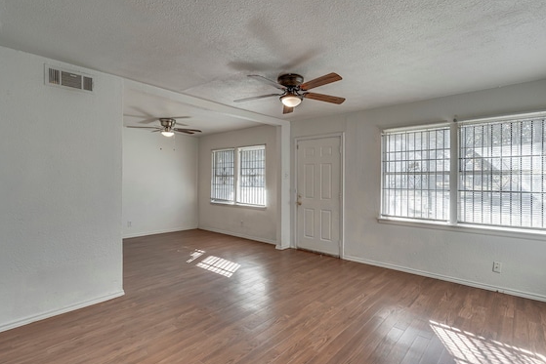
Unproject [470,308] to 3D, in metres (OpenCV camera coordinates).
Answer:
(2.10, 1.34, 2.85)

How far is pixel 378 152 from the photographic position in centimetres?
434

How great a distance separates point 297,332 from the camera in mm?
2484

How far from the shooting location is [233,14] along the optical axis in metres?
1.95

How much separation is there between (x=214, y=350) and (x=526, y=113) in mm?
4057

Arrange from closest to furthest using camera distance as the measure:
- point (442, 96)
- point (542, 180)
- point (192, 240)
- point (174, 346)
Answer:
point (174, 346) < point (542, 180) < point (442, 96) < point (192, 240)

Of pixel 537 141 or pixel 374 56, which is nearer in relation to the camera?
pixel 374 56

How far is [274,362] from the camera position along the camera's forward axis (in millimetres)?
2080

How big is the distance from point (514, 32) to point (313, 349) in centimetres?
296

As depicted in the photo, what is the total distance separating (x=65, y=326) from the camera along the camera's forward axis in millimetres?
2672

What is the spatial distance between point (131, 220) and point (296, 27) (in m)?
6.01

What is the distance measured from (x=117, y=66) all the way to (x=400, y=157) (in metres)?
3.82

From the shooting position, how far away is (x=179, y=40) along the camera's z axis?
2.36 meters

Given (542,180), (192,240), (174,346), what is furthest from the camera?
(192,240)

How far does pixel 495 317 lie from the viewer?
8.75 feet

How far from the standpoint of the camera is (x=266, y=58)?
2.62 meters

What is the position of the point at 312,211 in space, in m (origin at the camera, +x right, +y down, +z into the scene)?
(0.75, 0.55, 5.26)

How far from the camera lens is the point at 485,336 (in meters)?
2.36

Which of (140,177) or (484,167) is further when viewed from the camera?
(140,177)

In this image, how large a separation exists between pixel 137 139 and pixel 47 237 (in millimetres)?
4268

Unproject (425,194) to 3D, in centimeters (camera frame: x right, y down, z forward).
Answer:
(221, 18, 391)

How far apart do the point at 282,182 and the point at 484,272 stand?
3397mm
